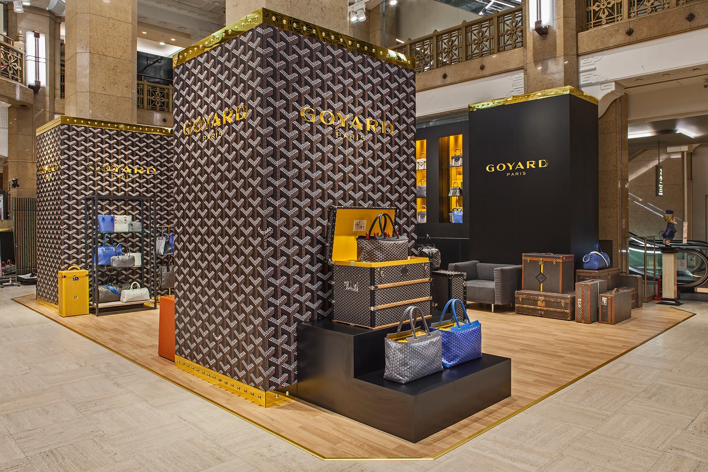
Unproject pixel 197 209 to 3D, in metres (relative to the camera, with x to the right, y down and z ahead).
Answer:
(-1.39, -0.24, 4.47)

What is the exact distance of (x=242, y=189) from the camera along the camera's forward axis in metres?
3.89

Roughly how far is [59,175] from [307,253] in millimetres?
6114

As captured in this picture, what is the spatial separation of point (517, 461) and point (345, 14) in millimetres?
4003

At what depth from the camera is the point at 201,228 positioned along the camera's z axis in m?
4.43

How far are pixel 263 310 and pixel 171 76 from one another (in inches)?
657

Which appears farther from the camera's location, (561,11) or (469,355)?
(561,11)

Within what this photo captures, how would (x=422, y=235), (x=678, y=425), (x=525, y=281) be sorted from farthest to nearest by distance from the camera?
(x=422, y=235) > (x=525, y=281) > (x=678, y=425)

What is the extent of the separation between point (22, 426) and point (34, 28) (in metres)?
15.4

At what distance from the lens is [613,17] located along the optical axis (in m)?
8.43

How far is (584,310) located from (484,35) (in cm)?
613

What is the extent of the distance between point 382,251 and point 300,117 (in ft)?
3.94

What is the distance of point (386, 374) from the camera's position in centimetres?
331

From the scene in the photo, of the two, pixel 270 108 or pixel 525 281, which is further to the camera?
pixel 525 281

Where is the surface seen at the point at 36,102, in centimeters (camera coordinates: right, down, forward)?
(-899, -379, 1434)

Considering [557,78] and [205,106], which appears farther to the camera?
[557,78]

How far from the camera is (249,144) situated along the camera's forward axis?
379 centimetres

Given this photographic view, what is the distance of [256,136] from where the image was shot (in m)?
3.75

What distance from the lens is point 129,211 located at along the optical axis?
873 centimetres

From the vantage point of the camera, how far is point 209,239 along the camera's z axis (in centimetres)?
432

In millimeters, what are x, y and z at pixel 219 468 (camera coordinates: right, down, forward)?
(-728, 1256, 2734)

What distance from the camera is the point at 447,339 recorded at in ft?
11.7

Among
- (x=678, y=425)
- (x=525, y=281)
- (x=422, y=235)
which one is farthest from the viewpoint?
(x=422, y=235)
